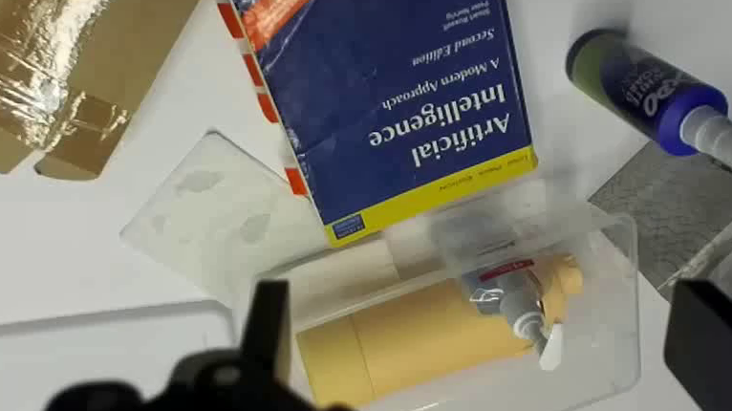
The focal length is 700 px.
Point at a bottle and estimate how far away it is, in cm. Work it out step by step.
Pixel: (668, 103)
Endpoints: (648, 135), (685, 72)
Apparent size = √((685 - 648)² + (135 - 72)²) = 73 px
Actual size ≈ 4.9 cm
Depth = focal length · actual size / apparent size = 700 · 4.9 / 73 = 47.0 cm
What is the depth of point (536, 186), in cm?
64.3
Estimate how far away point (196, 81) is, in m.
0.527
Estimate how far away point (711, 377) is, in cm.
14.0
